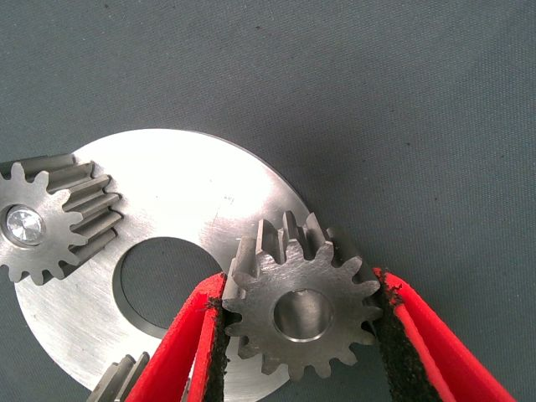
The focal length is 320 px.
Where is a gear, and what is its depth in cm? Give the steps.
Pixel: (300, 286)
Endpoints: (287, 364), (321, 230)
Span in pixels = √((321 − 287)² + (364 − 230)²) = 138 px
True span ≈ 3.7 cm
Distance from the camera = focal length × true span / span in pixels = 320 × 3.7 / 138 = 8.6 cm
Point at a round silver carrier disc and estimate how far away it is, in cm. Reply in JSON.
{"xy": [193, 188], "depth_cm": 12.5}
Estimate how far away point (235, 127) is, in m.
0.126
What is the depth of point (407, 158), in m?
0.128
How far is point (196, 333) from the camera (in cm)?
8.0
